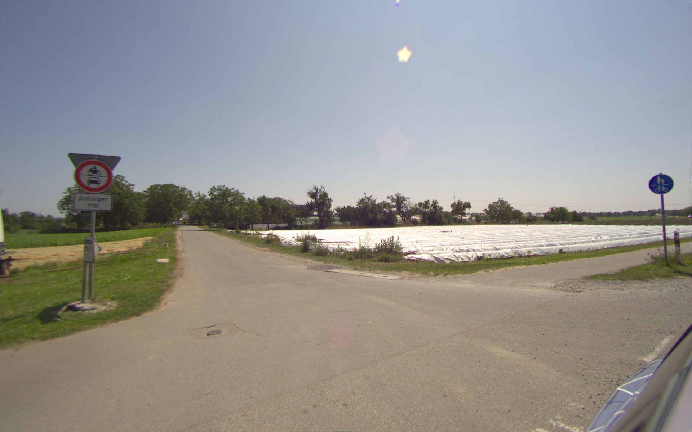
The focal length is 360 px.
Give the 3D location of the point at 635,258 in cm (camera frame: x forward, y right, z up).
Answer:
(1490, 1227, -186)

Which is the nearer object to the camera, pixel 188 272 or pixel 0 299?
pixel 0 299

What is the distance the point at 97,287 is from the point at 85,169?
3.51m

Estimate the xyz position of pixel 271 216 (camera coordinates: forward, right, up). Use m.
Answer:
(72.78, -14.12, -0.87)

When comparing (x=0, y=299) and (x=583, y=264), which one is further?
(x=583, y=264)

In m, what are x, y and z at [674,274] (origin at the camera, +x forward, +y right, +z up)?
(9.12, 8.50, -1.54)

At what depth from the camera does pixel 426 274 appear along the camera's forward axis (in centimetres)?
1081

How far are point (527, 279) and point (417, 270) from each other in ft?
10.4

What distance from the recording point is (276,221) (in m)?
76.8

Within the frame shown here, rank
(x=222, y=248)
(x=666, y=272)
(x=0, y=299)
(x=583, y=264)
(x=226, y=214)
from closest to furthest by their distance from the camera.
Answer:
(x=0, y=299), (x=666, y=272), (x=583, y=264), (x=222, y=248), (x=226, y=214)

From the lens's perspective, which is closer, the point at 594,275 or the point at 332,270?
the point at 594,275

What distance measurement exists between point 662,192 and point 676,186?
35cm

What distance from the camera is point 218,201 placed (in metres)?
67.1

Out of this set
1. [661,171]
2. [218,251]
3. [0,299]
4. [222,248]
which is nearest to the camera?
[0,299]

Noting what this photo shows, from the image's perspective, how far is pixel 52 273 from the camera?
1272cm

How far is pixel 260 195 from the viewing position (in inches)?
2861

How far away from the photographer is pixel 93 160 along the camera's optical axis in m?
6.63

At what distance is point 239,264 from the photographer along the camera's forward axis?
13.0m

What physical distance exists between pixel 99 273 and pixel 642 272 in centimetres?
1617

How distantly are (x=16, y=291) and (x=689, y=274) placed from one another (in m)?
17.7

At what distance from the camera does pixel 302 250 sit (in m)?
18.7

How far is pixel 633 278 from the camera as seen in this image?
8706 mm

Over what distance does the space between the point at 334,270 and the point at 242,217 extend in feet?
188
